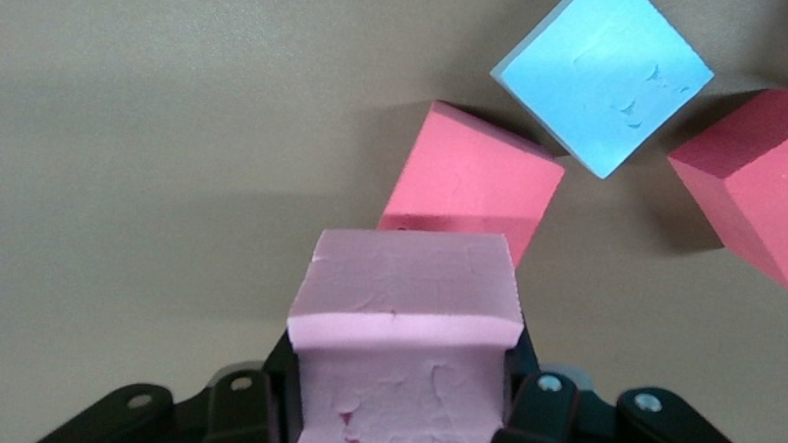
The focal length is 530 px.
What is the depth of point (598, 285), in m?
0.284
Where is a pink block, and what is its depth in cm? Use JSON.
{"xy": [411, 293], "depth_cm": 13.6}
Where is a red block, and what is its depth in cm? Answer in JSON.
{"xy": [779, 183], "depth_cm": 21.3}
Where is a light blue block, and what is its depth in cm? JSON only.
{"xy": [605, 70], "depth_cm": 20.7}
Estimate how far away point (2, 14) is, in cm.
26.6
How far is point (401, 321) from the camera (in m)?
0.127
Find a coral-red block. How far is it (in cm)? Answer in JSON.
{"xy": [469, 183], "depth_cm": 21.5}
